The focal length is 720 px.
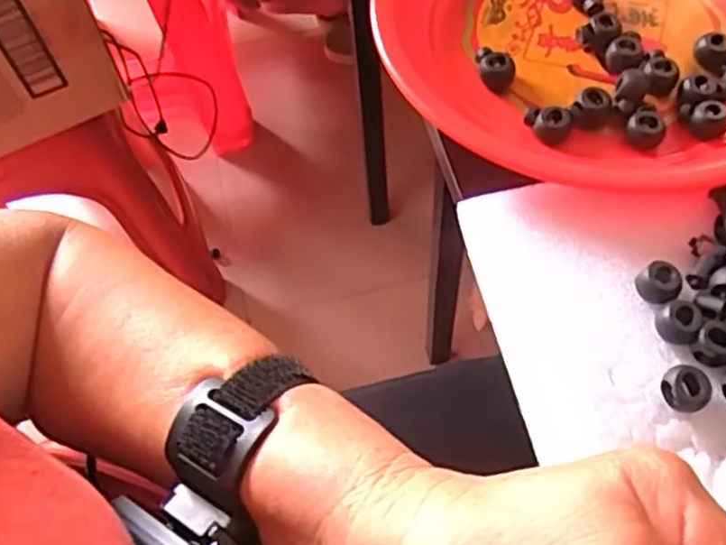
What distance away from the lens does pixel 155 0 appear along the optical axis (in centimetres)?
103.9

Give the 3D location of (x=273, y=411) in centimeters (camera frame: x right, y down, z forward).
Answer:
(-3.1, 4.8, 25.3)

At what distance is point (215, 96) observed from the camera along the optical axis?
3.904ft

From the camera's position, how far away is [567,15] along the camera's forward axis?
38.0 centimetres

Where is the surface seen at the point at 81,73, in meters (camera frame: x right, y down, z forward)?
(-0.277, -0.196, 0.723)

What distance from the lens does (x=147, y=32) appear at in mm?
1498

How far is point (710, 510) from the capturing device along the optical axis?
0.196 m

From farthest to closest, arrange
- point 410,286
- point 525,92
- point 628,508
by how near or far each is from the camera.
point 410,286, point 525,92, point 628,508

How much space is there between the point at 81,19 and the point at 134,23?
2.776 ft

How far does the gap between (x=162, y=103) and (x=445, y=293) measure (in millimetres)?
539

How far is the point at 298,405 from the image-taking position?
0.836 feet

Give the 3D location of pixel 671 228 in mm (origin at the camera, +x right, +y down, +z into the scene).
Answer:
(138, -20, 318)

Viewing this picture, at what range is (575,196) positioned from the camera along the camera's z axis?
323 mm

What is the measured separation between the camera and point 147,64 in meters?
1.102

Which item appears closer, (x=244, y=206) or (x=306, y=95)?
(x=244, y=206)

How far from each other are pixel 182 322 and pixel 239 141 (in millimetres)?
1010

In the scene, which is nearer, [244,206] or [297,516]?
[297,516]

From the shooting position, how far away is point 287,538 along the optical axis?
242 mm

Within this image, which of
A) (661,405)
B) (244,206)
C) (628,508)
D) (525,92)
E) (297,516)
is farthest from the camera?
(244,206)

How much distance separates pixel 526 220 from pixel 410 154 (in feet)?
2.909

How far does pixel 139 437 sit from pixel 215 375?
0.038m

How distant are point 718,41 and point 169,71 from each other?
91.5 centimetres

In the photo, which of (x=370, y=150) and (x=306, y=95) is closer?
(x=370, y=150)
